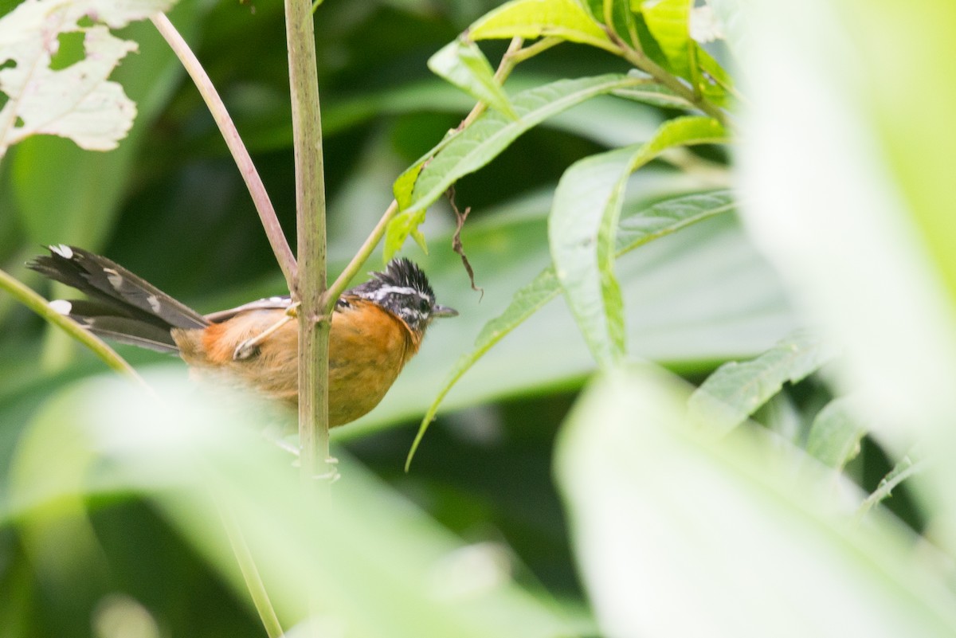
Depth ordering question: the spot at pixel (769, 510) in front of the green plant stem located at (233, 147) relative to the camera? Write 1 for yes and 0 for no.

1

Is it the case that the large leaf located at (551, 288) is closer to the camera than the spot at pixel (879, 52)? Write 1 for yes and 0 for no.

0

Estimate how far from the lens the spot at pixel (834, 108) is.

29.3 centimeters

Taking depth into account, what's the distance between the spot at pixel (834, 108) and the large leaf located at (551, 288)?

14.2 centimeters

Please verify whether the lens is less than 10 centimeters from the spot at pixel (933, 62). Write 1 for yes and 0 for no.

0

